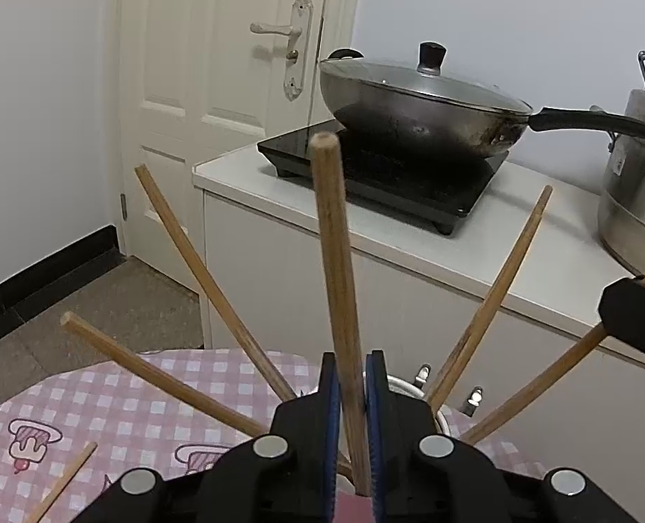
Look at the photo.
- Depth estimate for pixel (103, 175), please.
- Approximately 152.6 cm.
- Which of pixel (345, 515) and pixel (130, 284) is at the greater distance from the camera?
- Pixel (130, 284).
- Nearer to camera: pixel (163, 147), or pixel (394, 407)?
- Pixel (394, 407).
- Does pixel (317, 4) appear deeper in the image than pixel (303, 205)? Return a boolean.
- True
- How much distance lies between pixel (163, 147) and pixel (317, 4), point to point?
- Approximately 72.5 cm.
